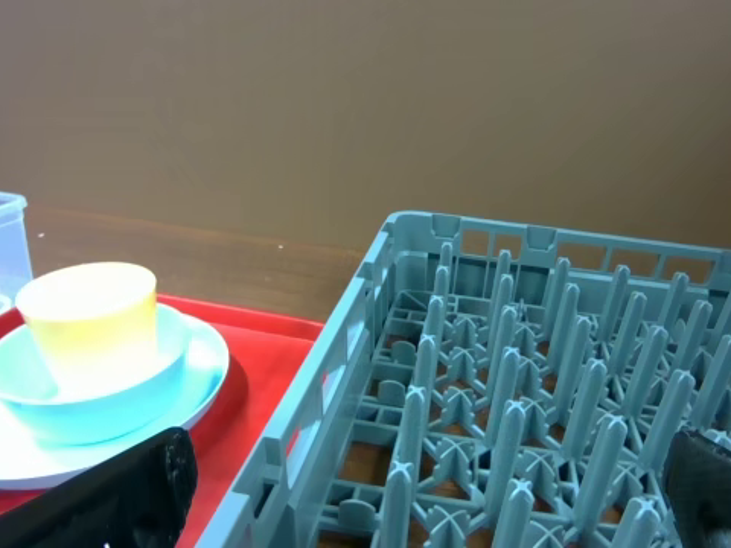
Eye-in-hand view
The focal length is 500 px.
Q1. Which vertical direction in the frame gets the small yellow cup near (x=86, y=305) over to the small light blue bowl near (x=95, y=419)?
A1. down

Q2. On which side of the small light blue bowl near (x=95, y=419) do the gripper's jaws appear in the photo, left or right?
A2. right

Q3. right or left: which way should the small yellow cup near (x=86, y=305) be moved, in this photo, to come into line with the gripper?
A3. right

